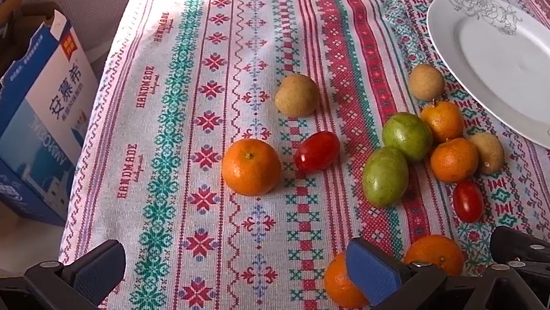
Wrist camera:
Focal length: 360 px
Does the tomato at (314, 155) surpass 0.4 inches in width? Return a boolean. true
Order the plate at (508, 60) and the tomato at (314, 155) by distance to the camera: which is closest? the tomato
Say how far the kiwi at (425, 80) is from the tomato at (314, 155). about 4.1 inches
